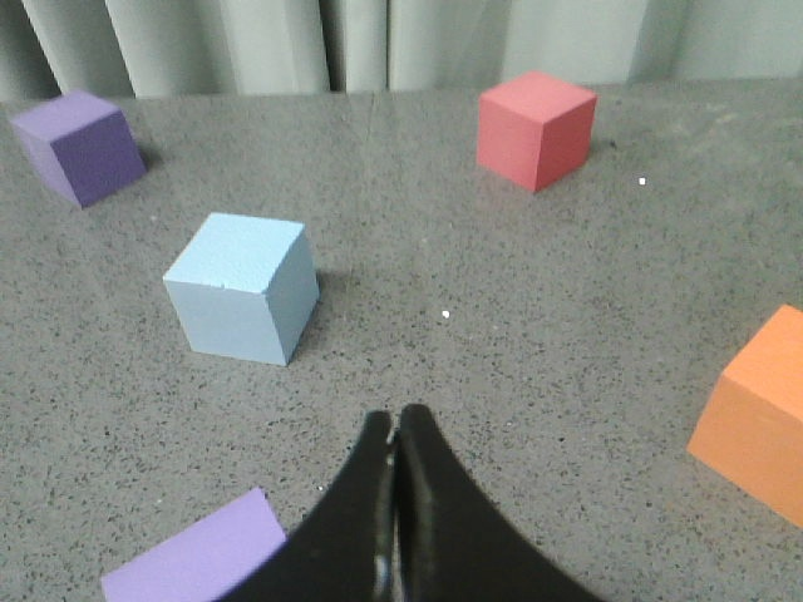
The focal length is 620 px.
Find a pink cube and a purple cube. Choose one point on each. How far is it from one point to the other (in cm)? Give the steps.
Pink cube: at (536, 118), depth ≈ 43.0 cm
Purple cube: at (77, 138), depth ≈ 45.4 cm
Difference in the image plane ≈ 33.0 cm
Depth difference = 45.4 − 43.0 = 2.4 cm
Total distance = √(difference in the image plane² + depth difference²) = √(33.0² + 2.4²) = 33.1 cm
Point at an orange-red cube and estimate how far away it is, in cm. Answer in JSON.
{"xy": [748, 435], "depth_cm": 27.1}
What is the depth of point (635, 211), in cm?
44.5
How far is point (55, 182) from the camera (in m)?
0.485
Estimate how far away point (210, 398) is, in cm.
34.5
